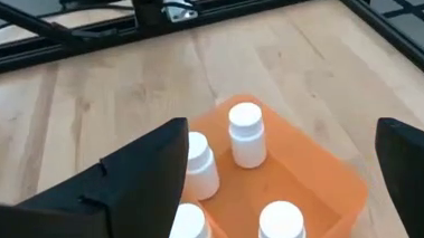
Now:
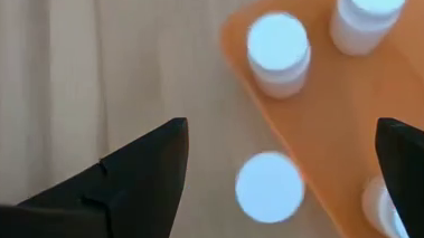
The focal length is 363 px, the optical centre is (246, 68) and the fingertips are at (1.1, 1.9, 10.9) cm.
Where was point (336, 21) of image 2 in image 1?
[232, 145]
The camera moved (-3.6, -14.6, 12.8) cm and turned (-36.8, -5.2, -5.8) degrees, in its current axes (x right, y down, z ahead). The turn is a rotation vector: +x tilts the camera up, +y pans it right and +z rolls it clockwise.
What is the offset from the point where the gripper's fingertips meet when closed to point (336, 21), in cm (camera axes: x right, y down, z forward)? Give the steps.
In image 1: (232, 145)
Lens distortion: small
With the camera's turn undone = (232, 145) rotated by (36.8, 5.2, 5.8) degrees = (271, -100)
Parallax in y = -100 - 21 = -121 px
Pixels from centre = -100 - 68 = -168 px
Depth = (focal length * move down - pixels from centre * move ahead) / parallax = (363 * (-14.6) - (-168) * 12.8) / (-121) = (-5299.8 - (-2150.4)) / (-121) = -3149.4 / (-121) = 26.0 cm
Right of the camera = (x - centre x) * depth / focal length = (336 - 246) * 26.0 / 363 = 6.4 cm
Down from the camera = (y - centre y) * depth / focal length = (21 - 68) * 26.0 / 363 = -3.4 cm
Offset = (right, down, depth) - fingertips = (6.4, -3.4, 26.0) - (1.1, 1.9, 10.9) = (5.3, -5.3, 15.1) cm
Would the fingertips close on that exact spot? no
